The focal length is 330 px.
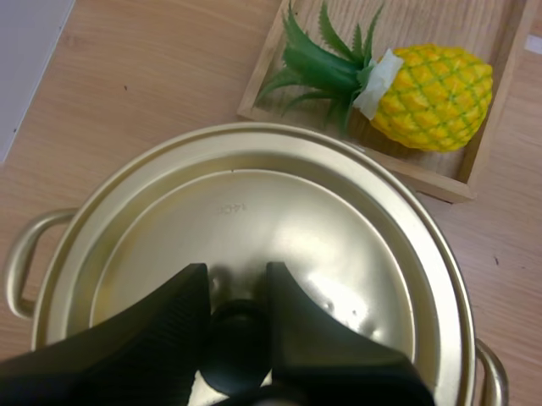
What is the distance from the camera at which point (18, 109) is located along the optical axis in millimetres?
226

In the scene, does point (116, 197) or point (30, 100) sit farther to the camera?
point (30, 100)

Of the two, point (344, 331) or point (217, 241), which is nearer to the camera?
point (344, 331)

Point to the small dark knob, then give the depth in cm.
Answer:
(233, 335), 11.5 cm

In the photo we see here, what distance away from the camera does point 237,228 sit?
5.51 inches

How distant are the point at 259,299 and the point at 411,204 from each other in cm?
7.2

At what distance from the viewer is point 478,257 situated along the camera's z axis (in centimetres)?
22.6

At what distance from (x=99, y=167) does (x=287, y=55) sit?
0.502 feet

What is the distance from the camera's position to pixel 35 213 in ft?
0.739

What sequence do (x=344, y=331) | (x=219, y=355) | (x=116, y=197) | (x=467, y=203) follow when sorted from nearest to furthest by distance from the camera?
(x=344, y=331) → (x=219, y=355) → (x=116, y=197) → (x=467, y=203)

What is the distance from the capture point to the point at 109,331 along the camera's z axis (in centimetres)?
7.2

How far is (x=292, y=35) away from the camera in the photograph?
0.177 m

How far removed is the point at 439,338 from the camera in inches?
4.94

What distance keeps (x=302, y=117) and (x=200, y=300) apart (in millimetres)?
151

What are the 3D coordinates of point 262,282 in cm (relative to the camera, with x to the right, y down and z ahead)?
(-0.6, 3.3, 13.6)

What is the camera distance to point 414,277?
132 millimetres

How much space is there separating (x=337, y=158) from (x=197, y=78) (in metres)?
0.148

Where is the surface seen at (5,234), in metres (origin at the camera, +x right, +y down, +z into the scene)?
(-0.186, 0.023, 0.223)
